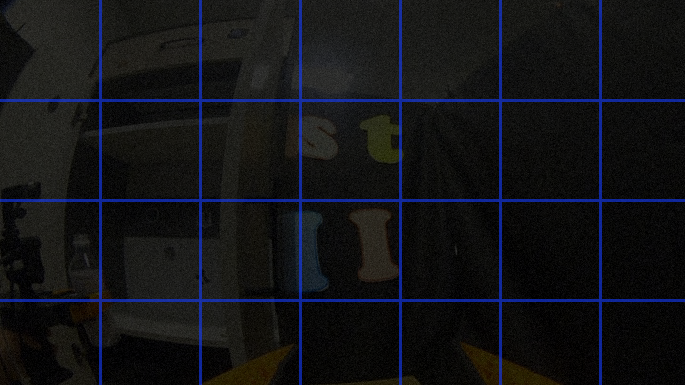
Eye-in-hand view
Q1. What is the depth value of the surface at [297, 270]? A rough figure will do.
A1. 87 centimetres

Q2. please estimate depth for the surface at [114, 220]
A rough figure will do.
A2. 65 centimetres

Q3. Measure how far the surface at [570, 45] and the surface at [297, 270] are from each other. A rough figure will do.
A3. 106 centimetres

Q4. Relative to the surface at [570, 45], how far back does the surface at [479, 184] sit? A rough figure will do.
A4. 40 centimetres

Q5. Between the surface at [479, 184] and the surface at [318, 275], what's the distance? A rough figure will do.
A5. 62 centimetres

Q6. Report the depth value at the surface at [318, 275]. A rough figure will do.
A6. 88 centimetres

